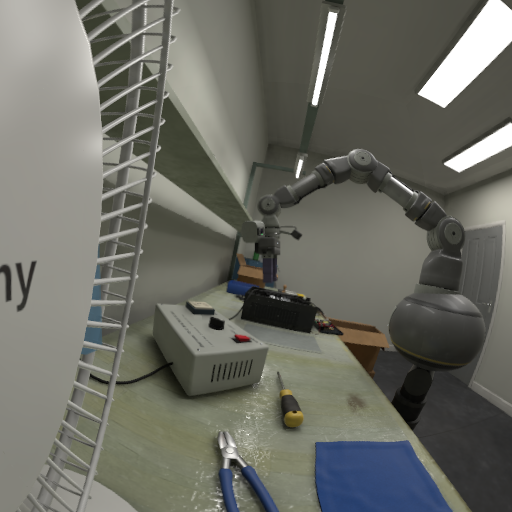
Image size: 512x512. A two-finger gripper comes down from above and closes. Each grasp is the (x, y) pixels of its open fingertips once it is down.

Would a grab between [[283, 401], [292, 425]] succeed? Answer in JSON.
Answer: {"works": false, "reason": "too_narrow"}

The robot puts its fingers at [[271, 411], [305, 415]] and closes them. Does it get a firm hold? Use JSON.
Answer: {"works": true}

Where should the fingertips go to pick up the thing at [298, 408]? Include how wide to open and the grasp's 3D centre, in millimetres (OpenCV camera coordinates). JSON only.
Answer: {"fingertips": [[269, 412], [305, 412]], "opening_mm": 72, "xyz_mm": [58, 284, 331]}

